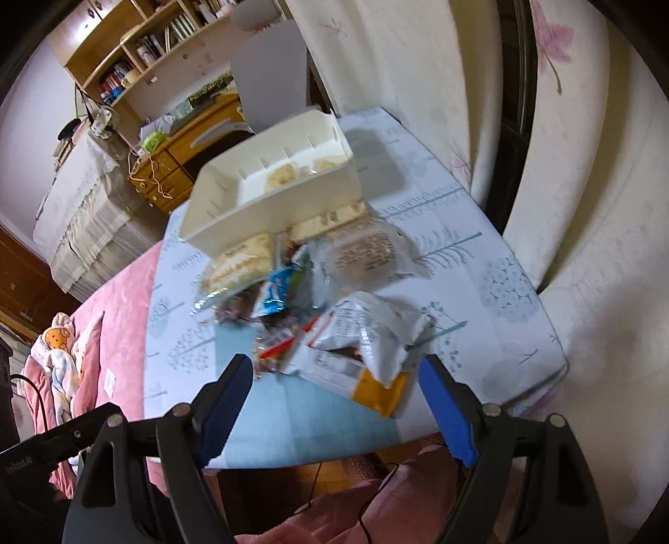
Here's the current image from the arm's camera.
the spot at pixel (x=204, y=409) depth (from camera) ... 7.3 centimetres
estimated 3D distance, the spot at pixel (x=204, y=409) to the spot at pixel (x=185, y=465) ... 2.6 centimetres
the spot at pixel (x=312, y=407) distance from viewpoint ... 26.9 centimetres
